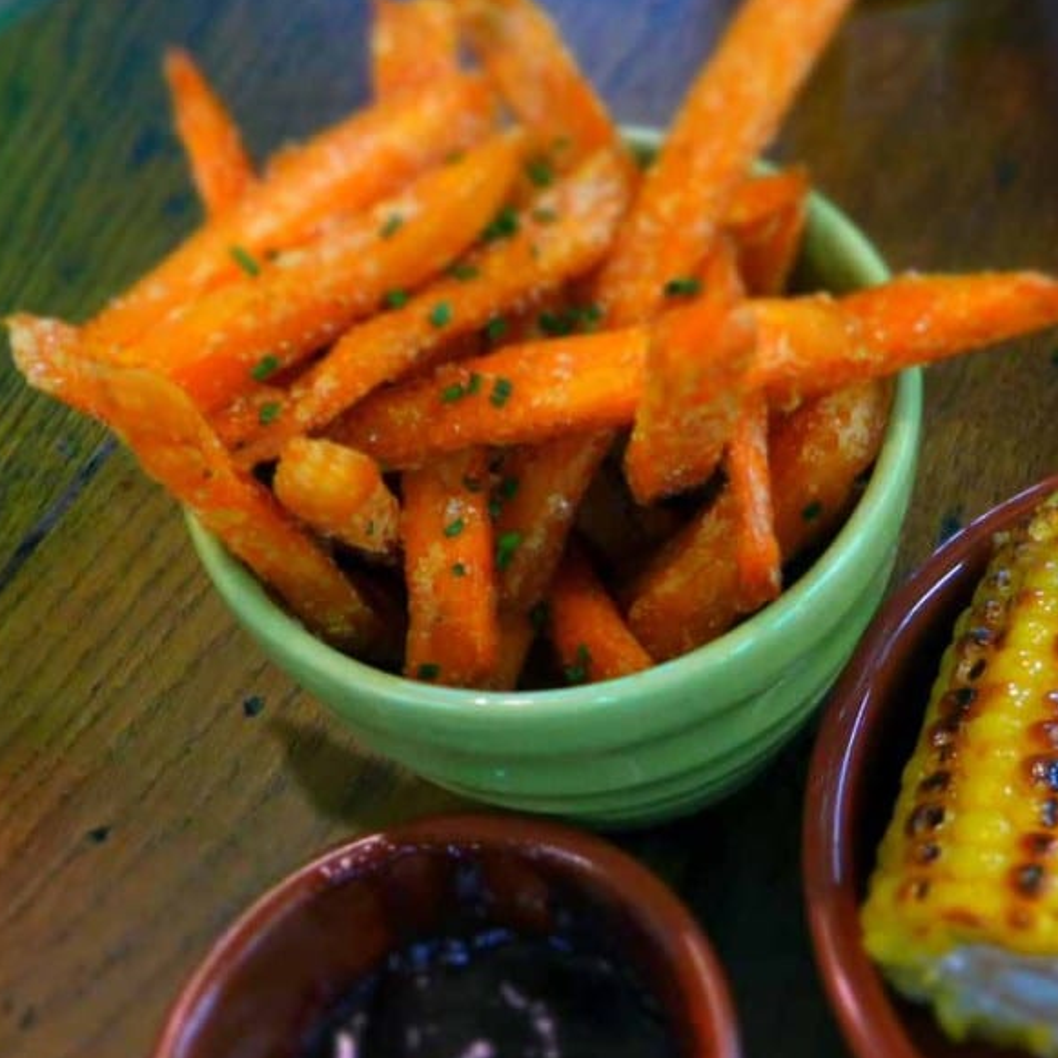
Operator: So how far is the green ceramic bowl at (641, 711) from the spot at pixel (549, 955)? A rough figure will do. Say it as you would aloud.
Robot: Thirty-nine millimetres
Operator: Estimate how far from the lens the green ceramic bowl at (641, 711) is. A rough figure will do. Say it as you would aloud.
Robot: Three hundred sixty-six millimetres
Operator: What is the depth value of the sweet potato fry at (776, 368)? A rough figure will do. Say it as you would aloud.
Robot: Three hundred sixty-eight millimetres
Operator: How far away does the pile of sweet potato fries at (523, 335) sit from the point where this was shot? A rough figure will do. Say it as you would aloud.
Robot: Three hundred ninety-eight millimetres
